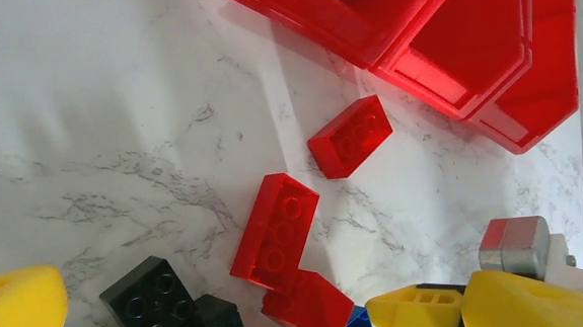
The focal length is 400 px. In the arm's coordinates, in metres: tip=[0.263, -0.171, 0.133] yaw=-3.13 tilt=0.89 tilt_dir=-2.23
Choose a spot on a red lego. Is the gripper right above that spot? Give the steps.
Red lego: at (355, 134)
Where the gripper would land: (111, 252)
Gap right in the image ≈ 0.152 m
Gap up in the image ≈ 0.076 m
Image right, in the arm's axes = (cos(yaw), sin(yaw)) = (cos(-3.13), sin(-3.13)) = (-1.000, -0.012)
Image up, in the arm's axes = (-sin(yaw), cos(yaw)) = (0.012, -1.000)
Move = gap right * image right + gap up * image up = 0.152 * (-1.000, -0.012) + 0.076 * (0.012, -1.000) = (-0.151, -0.078) m
Target = tip + move = (0.263, -0.171) + (-0.151, -0.078) = (0.112, -0.249) m
Length of the move = sqrt((-0.151)^2 + (-0.078)^2) = 0.170 m
Lined up (within 0.02 m)? 0.170 >= 0.02, so no
